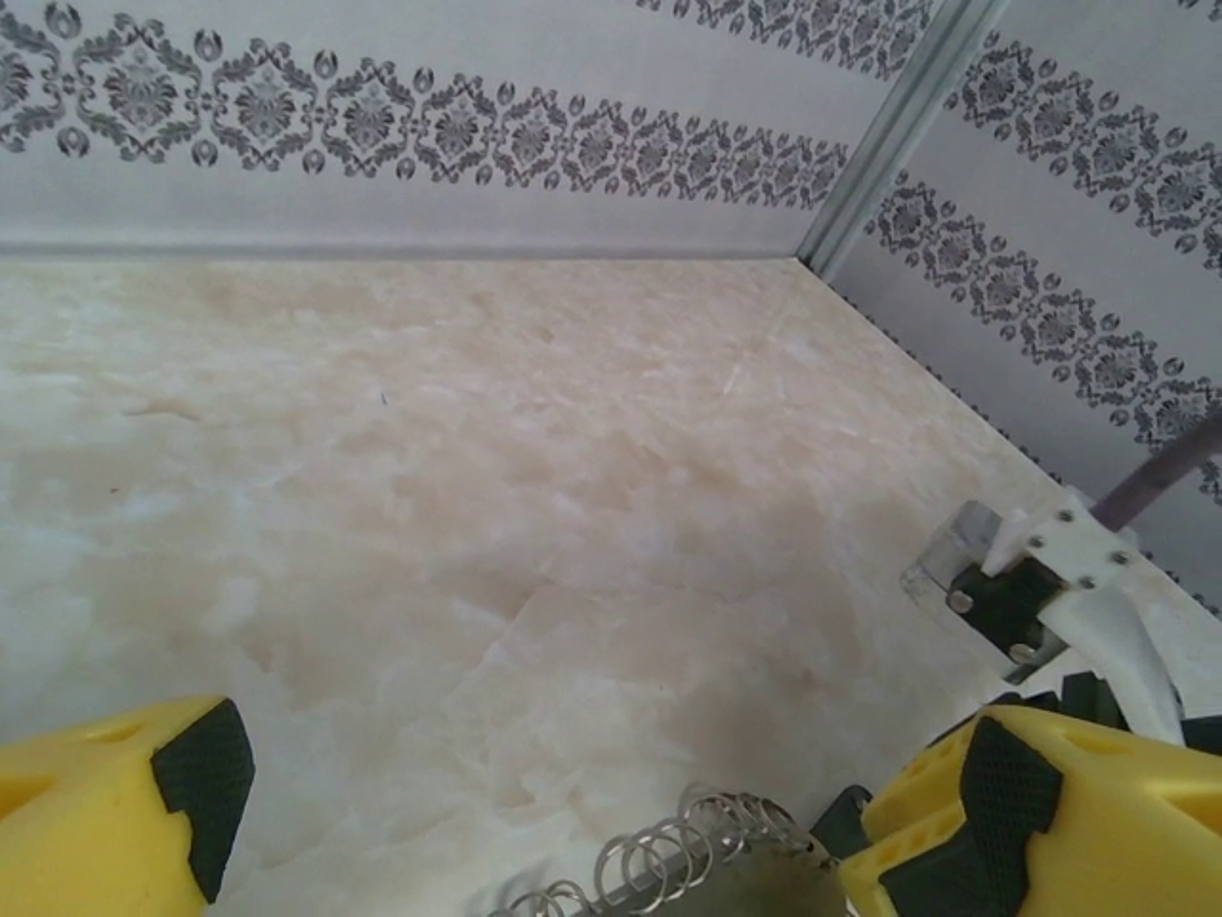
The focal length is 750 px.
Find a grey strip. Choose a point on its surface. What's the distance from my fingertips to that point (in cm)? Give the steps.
Where the fingertips would meet: pixel (604, 739), depth: about 9.4 cm
Grey strip: pixel (951, 39), depth: about 67.1 cm
Ahead = object depth - fingertip depth = 67.1 - 9.4 = 57.7 cm
Right of the fingertips: about 31.9 cm
Down from the fingertips: about -41.8 cm
Total distance = sqrt(ahead^2 + right^2 + down^2) = sqrt(57.7^2 + 31.9^2 + (-41.8)^2) = 78.1 cm
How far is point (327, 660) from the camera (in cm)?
26.9
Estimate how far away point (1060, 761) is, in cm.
7.6
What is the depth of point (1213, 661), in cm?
49.3
